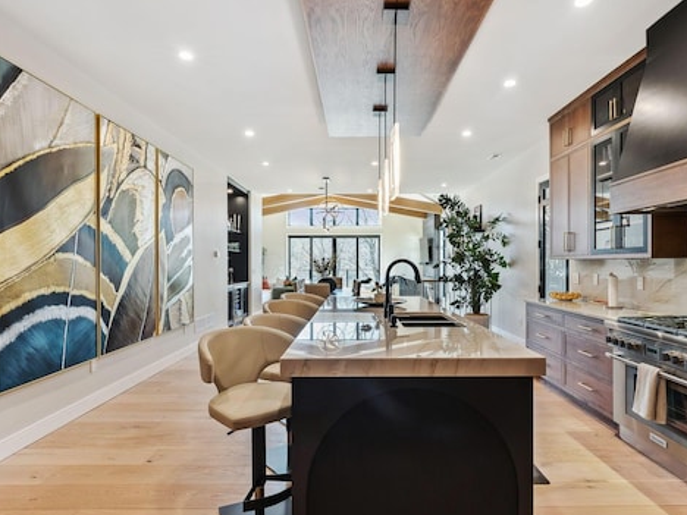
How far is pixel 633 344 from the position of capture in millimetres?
2765

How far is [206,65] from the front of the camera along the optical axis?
342 cm

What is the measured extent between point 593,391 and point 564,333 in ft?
1.88

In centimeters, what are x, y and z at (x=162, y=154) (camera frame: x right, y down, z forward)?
(-202, -114, 494)

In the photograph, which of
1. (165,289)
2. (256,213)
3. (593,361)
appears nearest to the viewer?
(593,361)

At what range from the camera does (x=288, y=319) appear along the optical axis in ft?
9.57

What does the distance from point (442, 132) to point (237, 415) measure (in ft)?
14.0

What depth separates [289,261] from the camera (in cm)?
1517

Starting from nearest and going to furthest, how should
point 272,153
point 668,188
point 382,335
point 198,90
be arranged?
point 382,335 → point 668,188 → point 198,90 → point 272,153

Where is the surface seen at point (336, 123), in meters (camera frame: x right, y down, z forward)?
(-0.07, -1.38, 4.57)

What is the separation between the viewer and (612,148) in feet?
11.7

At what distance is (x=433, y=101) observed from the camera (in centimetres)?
393

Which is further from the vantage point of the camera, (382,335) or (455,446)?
(382,335)

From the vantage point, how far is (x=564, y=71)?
347cm

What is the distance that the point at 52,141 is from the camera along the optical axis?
3.13 m

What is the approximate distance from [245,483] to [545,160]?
5045mm

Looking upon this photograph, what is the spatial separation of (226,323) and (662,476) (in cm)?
641

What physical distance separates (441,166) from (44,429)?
6.03 metres

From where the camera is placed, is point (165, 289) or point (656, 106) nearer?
point (656, 106)

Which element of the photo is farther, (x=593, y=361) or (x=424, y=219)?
(x=424, y=219)

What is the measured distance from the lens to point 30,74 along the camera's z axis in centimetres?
294

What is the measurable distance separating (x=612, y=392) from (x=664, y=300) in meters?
0.90

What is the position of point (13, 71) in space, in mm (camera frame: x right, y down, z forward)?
(-2063, -1167, 2801)
